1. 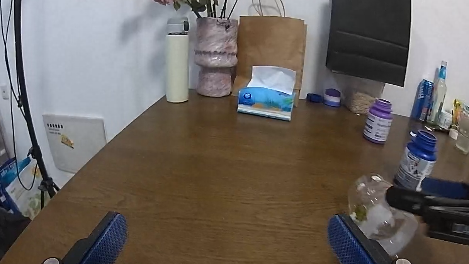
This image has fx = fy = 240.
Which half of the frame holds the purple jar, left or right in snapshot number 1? right
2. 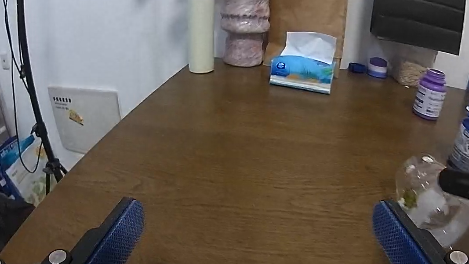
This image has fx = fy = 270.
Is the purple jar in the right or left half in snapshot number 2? right
